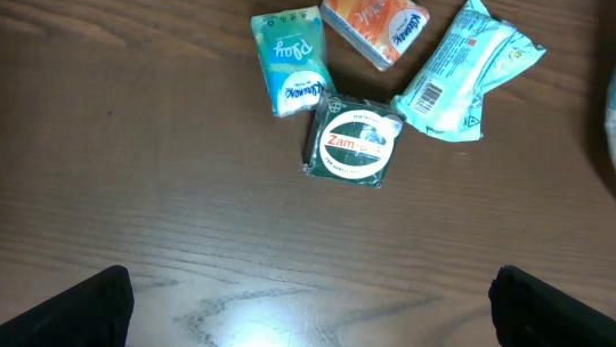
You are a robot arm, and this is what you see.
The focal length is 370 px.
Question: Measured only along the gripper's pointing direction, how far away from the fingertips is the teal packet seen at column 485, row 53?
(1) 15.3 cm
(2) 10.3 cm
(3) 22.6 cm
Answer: 3

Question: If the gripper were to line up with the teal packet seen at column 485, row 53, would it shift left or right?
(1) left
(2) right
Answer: 2

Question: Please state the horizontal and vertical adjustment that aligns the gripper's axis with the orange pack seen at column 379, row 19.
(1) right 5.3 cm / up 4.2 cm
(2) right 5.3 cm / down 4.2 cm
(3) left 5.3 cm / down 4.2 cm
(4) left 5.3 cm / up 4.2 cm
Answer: 1

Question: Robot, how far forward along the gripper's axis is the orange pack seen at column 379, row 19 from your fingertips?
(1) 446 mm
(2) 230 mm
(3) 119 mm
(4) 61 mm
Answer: 2

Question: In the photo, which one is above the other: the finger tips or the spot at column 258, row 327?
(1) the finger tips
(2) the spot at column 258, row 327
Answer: 1

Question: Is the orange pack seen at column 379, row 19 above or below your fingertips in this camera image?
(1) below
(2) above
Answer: 2

